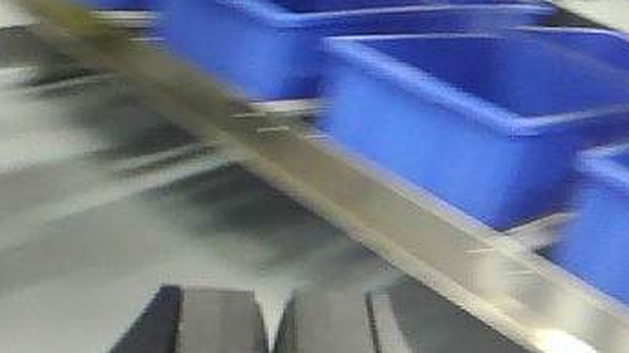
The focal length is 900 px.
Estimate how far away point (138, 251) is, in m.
1.777
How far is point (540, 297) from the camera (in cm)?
117.1
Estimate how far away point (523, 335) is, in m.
1.160
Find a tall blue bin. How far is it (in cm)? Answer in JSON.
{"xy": [247, 17], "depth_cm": 148.6}
